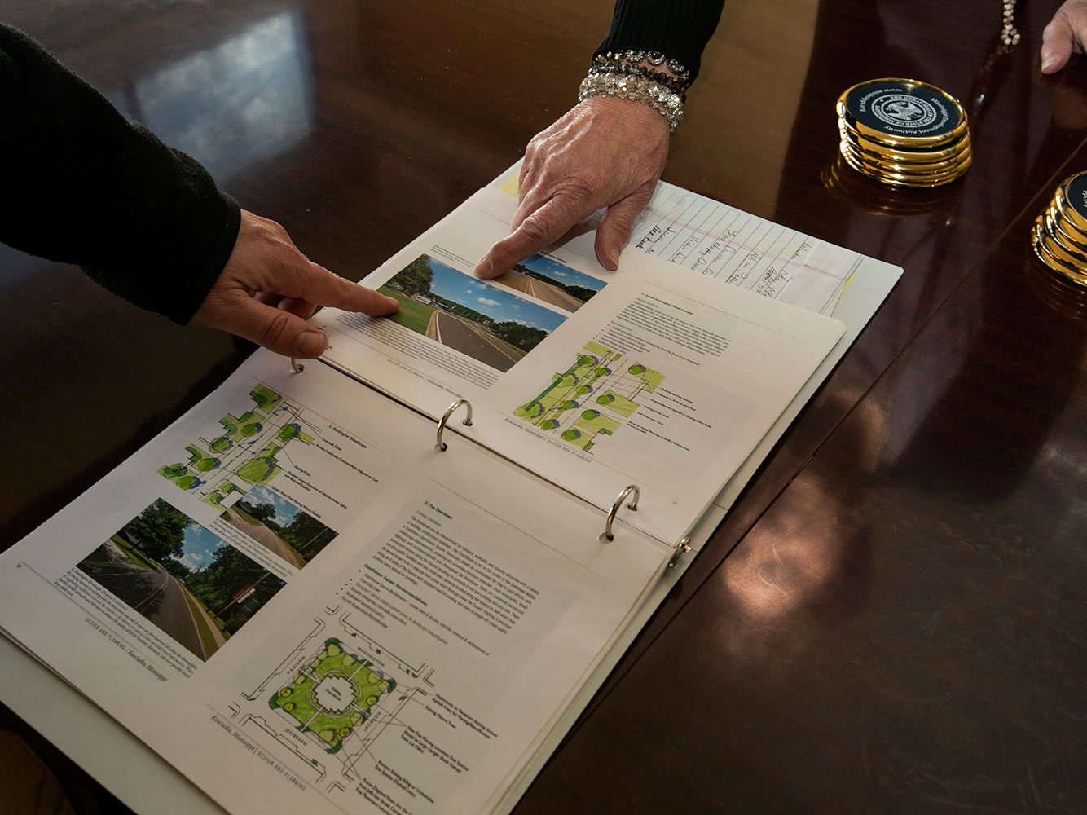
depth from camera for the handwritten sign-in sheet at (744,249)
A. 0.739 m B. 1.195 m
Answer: A
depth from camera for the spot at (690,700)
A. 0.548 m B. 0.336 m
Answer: A
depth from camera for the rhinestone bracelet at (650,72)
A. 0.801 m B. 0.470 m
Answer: A
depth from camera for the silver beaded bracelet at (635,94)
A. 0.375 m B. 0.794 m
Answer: B
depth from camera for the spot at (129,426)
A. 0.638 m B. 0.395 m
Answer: A
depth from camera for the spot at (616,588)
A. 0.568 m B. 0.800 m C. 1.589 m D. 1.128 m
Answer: A
